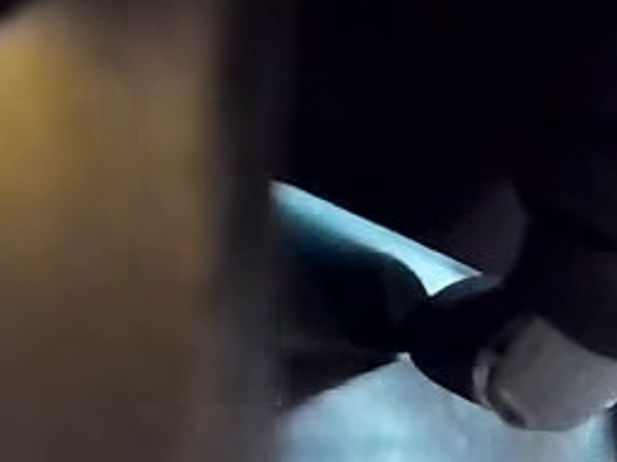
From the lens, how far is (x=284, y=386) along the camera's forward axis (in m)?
0.091

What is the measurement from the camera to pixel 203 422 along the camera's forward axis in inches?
2.25

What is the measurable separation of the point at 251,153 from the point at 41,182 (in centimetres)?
2.1

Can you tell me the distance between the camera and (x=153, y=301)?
0.064m

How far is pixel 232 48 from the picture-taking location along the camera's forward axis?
2.84 inches

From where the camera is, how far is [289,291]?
94 millimetres

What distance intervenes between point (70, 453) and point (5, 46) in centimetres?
4.7

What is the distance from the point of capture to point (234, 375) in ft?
0.196

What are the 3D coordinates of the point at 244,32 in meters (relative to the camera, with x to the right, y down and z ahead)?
(-0.006, -0.017, 0.073)

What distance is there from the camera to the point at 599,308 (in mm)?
67

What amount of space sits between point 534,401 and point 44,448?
0.180ft

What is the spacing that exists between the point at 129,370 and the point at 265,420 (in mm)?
12

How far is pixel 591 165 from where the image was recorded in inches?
2.24

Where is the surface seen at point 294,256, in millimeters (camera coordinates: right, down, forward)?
(-2, 3, 97)

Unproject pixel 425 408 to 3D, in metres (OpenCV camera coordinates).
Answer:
(0.018, 0.027, 0.110)

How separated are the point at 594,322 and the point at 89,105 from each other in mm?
52

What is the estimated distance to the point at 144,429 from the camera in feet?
0.192
